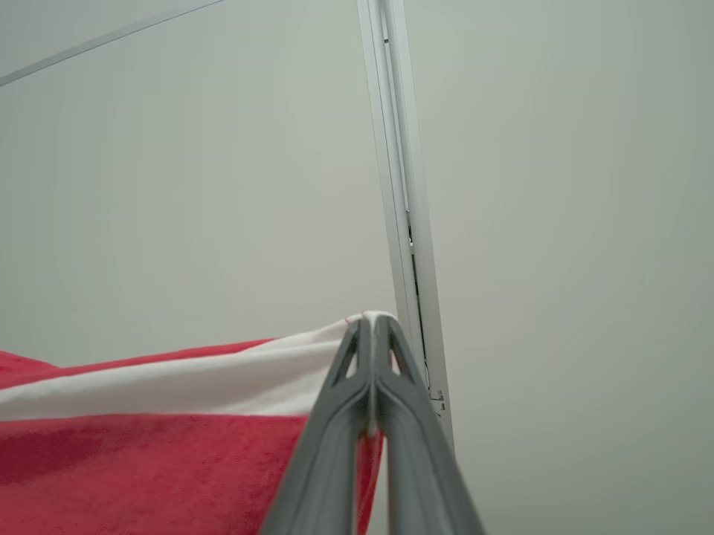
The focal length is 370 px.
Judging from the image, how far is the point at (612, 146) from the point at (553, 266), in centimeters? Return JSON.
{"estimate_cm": 18.8}

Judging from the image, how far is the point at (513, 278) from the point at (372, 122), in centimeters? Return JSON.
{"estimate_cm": 33.3}

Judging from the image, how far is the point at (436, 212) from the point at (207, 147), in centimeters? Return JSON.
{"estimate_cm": 41.3}

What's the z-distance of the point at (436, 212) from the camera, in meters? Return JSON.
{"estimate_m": 0.597}

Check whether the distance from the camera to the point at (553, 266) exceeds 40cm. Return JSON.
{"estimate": true}

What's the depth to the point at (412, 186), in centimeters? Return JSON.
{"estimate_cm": 59.8}

